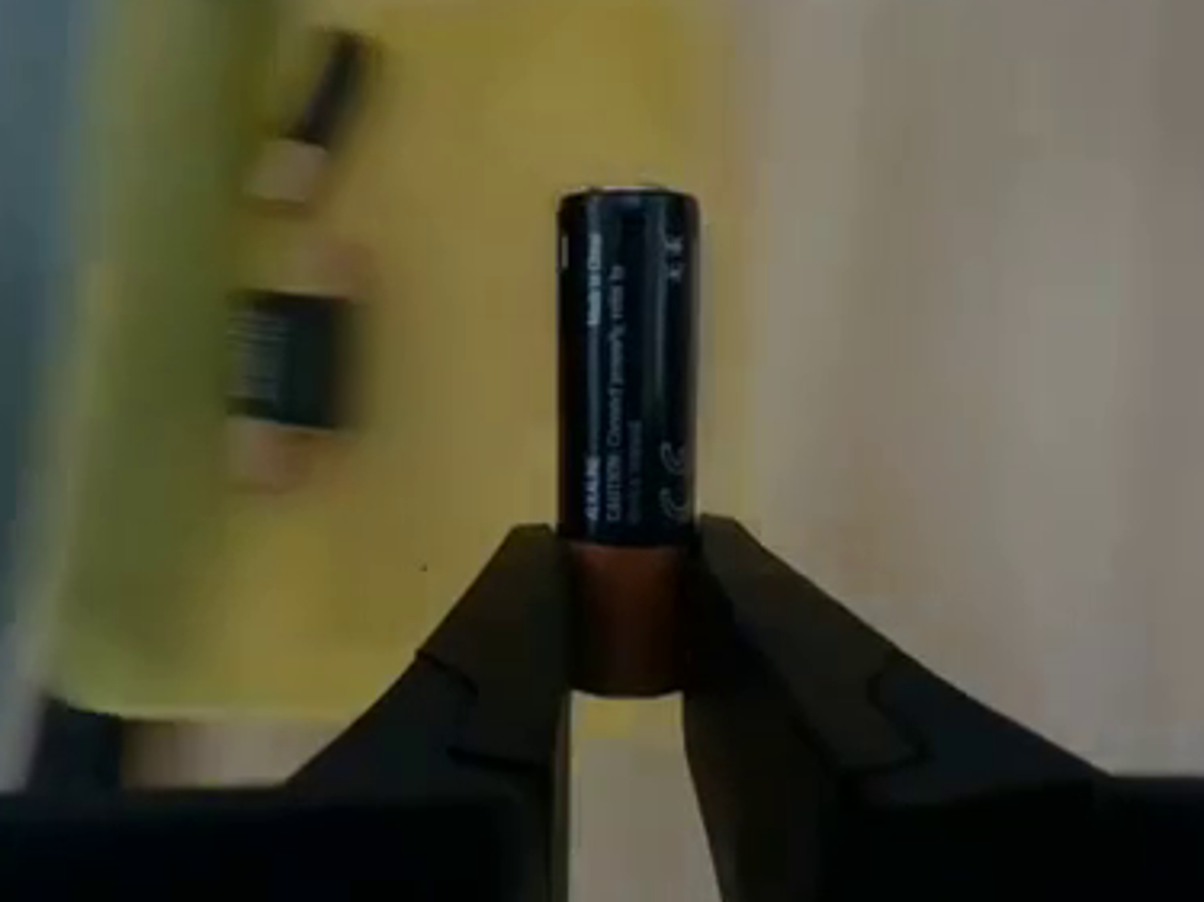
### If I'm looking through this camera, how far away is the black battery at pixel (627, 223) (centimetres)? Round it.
The black battery at pixel (627, 223) sits about 10cm away.

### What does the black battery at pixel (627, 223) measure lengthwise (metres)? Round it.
It measures roughly 0.03m.

